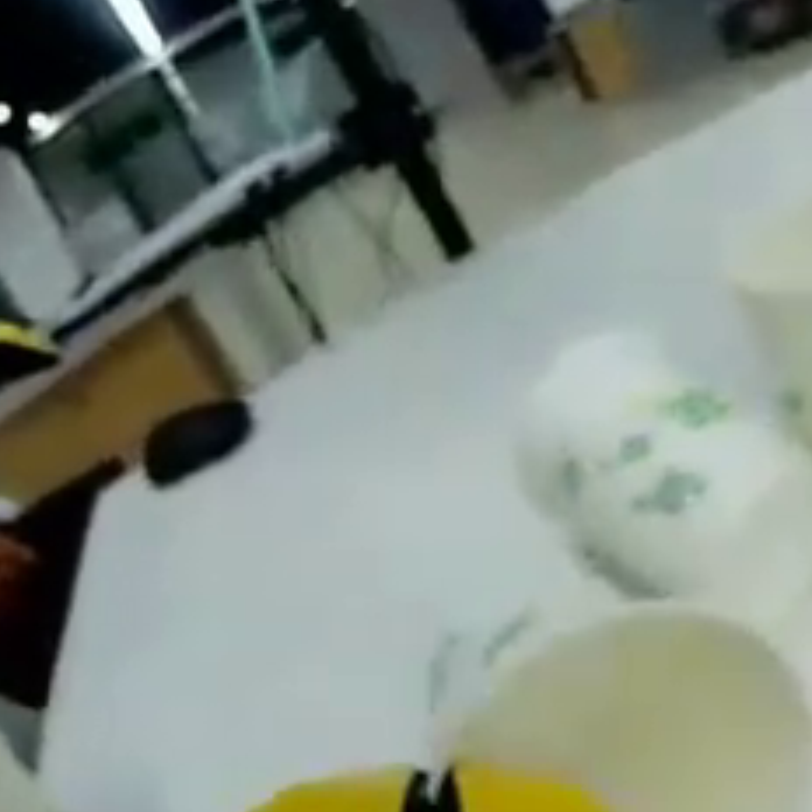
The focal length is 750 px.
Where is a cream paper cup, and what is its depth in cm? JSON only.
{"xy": [677, 488], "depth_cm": 17.7}
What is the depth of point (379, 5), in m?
5.043
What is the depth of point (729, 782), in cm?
10.8
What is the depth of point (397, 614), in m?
0.282
